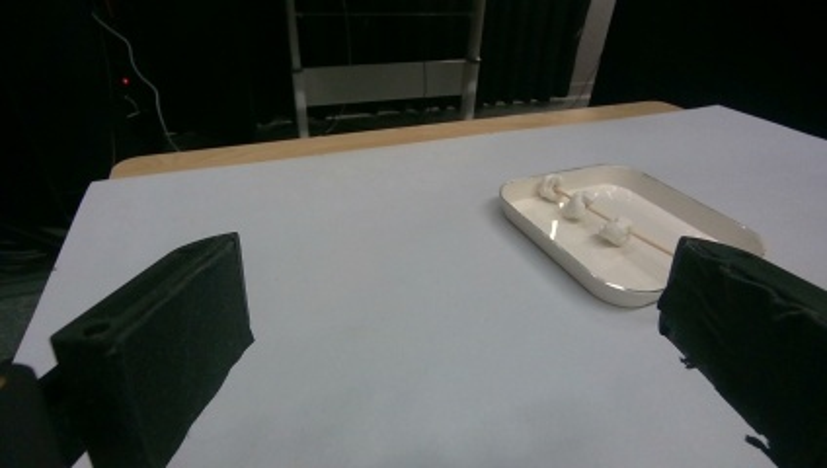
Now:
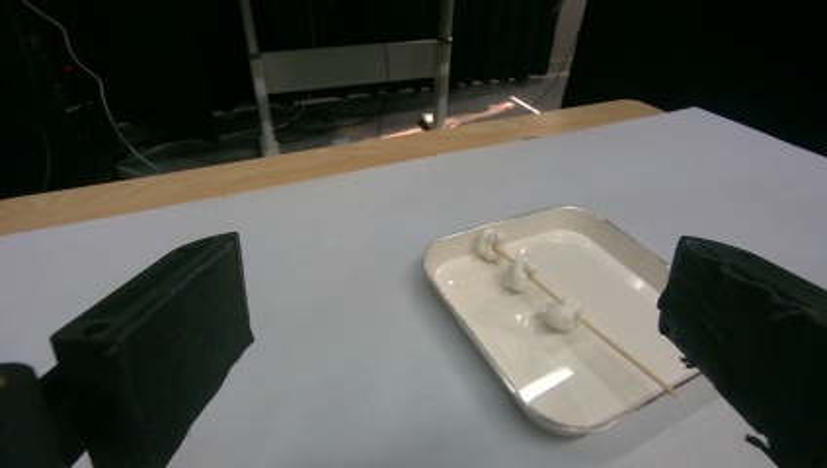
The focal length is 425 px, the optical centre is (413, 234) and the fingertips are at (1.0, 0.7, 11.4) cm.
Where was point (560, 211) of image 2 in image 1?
[608, 167]
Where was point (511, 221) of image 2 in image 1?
[567, 173]
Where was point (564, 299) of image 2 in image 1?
[618, 218]
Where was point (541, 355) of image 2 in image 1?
[601, 260]
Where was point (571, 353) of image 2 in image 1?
[625, 259]
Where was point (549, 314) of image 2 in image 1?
[606, 229]
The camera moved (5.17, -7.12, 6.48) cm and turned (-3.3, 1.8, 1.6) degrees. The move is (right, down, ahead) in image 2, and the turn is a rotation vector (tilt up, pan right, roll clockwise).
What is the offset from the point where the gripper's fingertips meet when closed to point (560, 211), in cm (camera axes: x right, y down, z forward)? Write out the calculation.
Same point in image 1: (608, 167)
Lens distortion: small
Corrected for the turn = (608, 167) rotated by (3.3, -1.8, -1.6) degrees = (592, 138)
Disparity in y = 138 − 211 = -73 px
Pixels from centre = 138 − 234 = -96 px
Depth = (focal length × move down − pixels from centre × move ahead) / disparity = (425 × (-7.12) − (-96) × 6.48) / (-73) = (-3026 − (-622.08)) / (-73) = -2403.92 / (-73) = 32.9 cm
Right of the camera = (x − centre x) × depth / focal length = (560 − 413) × 32.9 / 425 = 11.4 cm
Down from the camera = (y − centre y) × depth / focal length = (211 − 234) × 32.9 / 425 = -1.8 cm
Offset = (right, down, depth) − fingertips = (11.4, -1.8, 32.9) − (1.0, 0.7, 11.4) = (10.4, -2.5, 21.5) cm
Would closing now pinch that exact spot? no
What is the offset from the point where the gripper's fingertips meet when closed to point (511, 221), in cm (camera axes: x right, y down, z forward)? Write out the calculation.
Same point in image 1: (567, 173)
Lens distortion: small
Corrected for the turn = (567, 173) rotated by (3.3, -1.8, -1.6) degrees = (551, 144)
Disparity in y = 144 − 221 = -77 px
Pixels from centre = 144 − 234 = -90 px
Depth = (focal length × move down − pixels from centre × move ahead) / disparity = (425 × (-7.12) − (-90) × 6.48) / (-77) = (-3026 − (-583.2)) / (-77) = -2442.8 / (-77) = 31.7 cm
Right of the camera = (x − centre x) × depth / focal length = (511 − 413) × 31.7 / 425 = 7.3 cm
Down from the camera = (y − centre y) × depth / focal length = (221 − 234) × 31.7 / 425 = -1.0 cm
Offset = (right, down, depth) − fingertips = (7.3, -1.0, 31.7) − (1.0, 0.7, 11.4) = (6.3, -1.7, 20.3) cm
Would closing now pinch that exact spot? no
